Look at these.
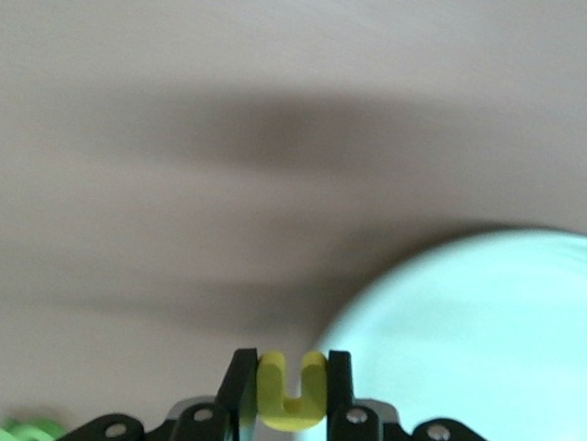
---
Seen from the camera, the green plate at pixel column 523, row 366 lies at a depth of 0.235m.
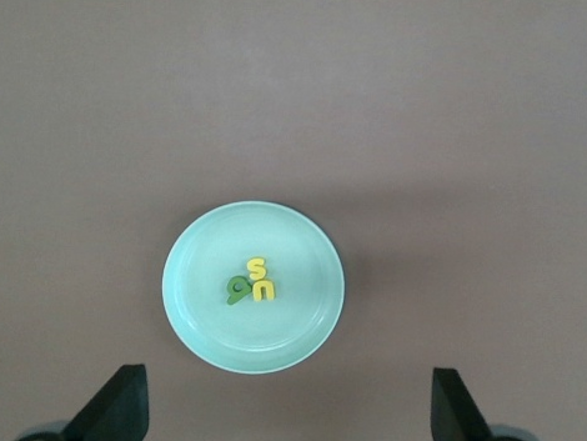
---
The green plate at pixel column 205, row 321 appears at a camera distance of 0.564m.
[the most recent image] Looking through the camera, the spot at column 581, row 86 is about 0.511m away.
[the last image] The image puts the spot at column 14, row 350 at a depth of 0.585m.
